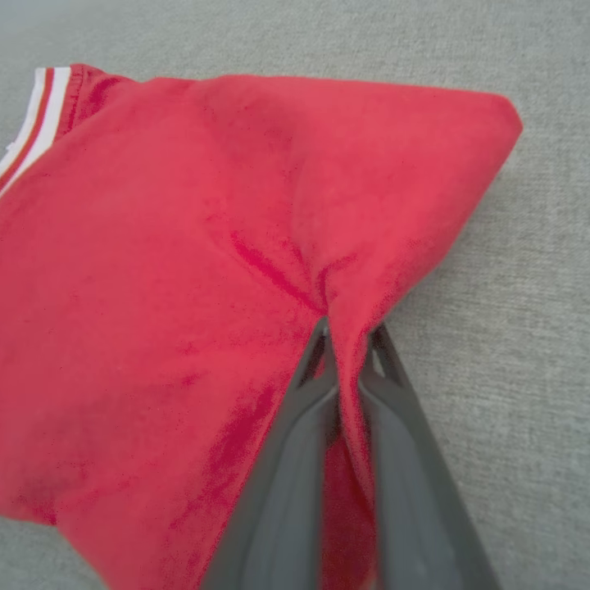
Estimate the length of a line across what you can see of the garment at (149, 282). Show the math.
Physical span ≈ 16.9 cm
Endpoints: (64, 536), (218, 78)
Span in the image = √((218 − 64)² + (536 − 78)²) = 483 px
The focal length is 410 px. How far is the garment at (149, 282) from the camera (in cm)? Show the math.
Depth = focal length × physical span / span in the image = 410 × 16.9 / 483 = 14.3 cm
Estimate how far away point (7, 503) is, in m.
0.125
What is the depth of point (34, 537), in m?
0.127
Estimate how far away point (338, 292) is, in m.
0.104
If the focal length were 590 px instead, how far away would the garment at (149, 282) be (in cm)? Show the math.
Depth = focal length × physical span / span in the image = 590 × 16.9 / 483 = 20.6 cm
